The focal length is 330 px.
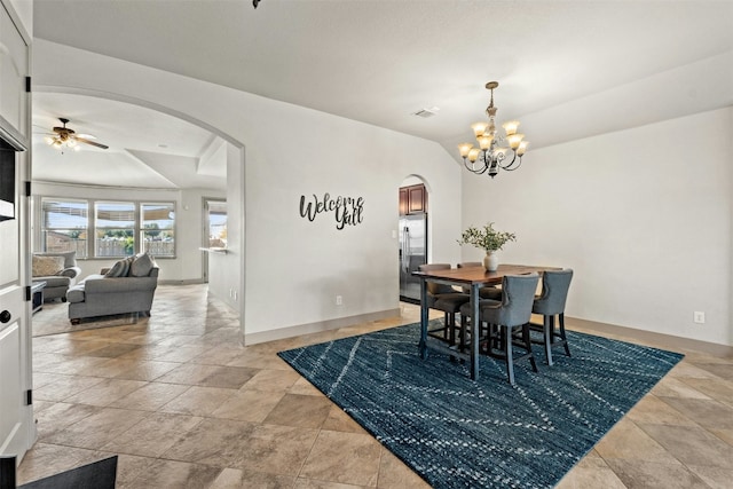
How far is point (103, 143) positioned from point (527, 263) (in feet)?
24.4

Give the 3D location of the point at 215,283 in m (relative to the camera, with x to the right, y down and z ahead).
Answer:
(-2.94, 0.76, 6.41)

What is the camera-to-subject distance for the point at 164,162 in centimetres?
651

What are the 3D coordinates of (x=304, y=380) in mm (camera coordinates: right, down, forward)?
(-527, 1151, 2771)

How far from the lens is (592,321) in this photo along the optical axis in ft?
14.3

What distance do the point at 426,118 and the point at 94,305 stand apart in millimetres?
5147

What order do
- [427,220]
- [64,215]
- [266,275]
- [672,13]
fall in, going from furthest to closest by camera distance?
[64,215] → [427,220] → [266,275] → [672,13]

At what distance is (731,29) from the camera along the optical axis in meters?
2.47

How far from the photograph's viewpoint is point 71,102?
4.07m

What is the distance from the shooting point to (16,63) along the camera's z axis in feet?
5.61

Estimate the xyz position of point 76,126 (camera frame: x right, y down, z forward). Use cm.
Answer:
(-442, -180, 500)

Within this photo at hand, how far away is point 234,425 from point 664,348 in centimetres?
438

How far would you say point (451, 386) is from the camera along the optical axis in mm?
2668

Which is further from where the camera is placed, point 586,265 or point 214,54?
point 586,265

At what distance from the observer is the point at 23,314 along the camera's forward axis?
185cm

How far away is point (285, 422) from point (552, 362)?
2.55 meters

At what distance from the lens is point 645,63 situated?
116 inches

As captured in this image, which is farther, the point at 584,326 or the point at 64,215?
the point at 64,215

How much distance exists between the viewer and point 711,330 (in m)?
3.46

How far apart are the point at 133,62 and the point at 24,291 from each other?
220 cm

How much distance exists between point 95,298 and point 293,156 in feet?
11.1

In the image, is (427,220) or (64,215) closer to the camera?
(427,220)

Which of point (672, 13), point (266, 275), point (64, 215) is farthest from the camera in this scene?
point (64, 215)
